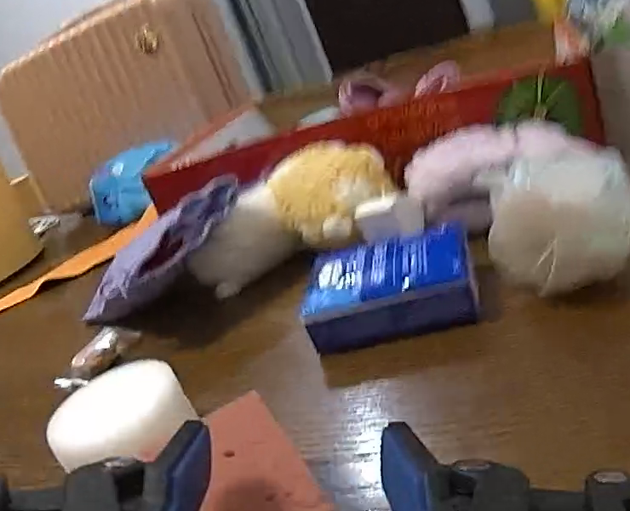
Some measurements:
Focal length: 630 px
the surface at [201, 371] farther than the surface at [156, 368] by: 0.05 m
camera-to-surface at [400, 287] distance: 0.25 m
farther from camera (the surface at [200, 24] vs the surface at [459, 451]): the surface at [200, 24]
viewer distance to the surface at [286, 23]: 4.33 m
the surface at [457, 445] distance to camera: 0.19 m
